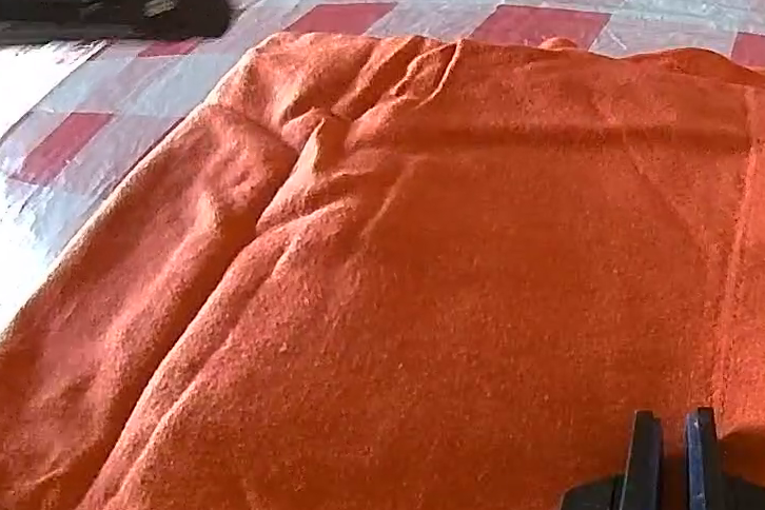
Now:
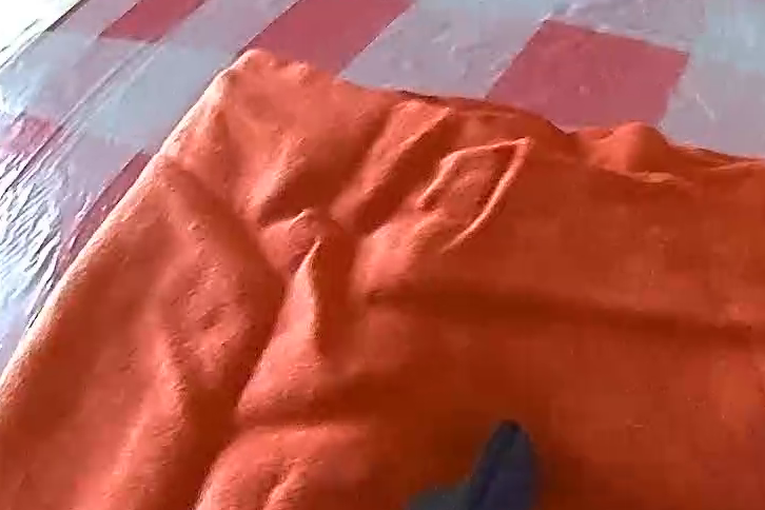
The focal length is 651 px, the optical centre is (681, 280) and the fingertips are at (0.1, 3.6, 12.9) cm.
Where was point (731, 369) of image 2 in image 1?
[612, 159]
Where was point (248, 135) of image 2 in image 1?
[272, 78]
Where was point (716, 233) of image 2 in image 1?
[595, 74]
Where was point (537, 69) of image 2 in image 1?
[491, 34]
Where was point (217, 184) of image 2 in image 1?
[249, 110]
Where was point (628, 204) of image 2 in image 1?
[532, 64]
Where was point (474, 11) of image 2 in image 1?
[443, 6]
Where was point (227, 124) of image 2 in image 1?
[257, 74]
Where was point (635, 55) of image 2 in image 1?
[567, 18]
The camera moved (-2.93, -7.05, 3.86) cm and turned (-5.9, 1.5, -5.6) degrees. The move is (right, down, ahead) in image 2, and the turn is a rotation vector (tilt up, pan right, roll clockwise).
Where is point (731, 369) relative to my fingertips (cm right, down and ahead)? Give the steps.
Same point in image 1: (612, 159)
Lens distortion: small
With the camera's turn undone = (612, 159) rotated by (5.9, -1.5, 5.6) degrees = (609, 80)
Parallax in y = 80 - 369 = -289 px
Pixels from centre = 80 - 280 = -200 px
Depth = (focal length * move down - pixels from centre * move ahead) / parallax = (651 * (-7.05) - (-200) * 3.86) / (-289) = (-4589.55 - (-772)) / (-289) = -3817.55 / (-289) = 13.2 cm
Right of the camera = (x - centre x) * depth / focal length = (731 - 681) * 13.2 / 651 = 1.0 cm
Down from the camera = (y - centre y) * depth / focal length = (369 - 280) * 13.2 / 651 = 1.8 cm
From the fingertips = (right, down, depth) - fingertips = (1.0, 1.8, 13.2) - (0.1, 3.6, 12.9) = (0.9, -1.8, 0.3) cm
Is that point where the fingertips would close? maybe
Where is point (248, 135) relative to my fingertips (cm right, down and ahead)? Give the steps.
Same point in image 1: (272, 78)
Lens distortion: too large to triangulate
Depth: about 14.4 cm
Right of the camera: about -11.7 cm
Down from the camera: about -3.9 cm
From the fingertips = (right, down, depth) - fingertips = (-11.7, -3.9, 14.4) - (0.1, 3.6, 12.9) = (-11.8, -7.5, 1.5) cm
Is that point where the fingertips would close? no
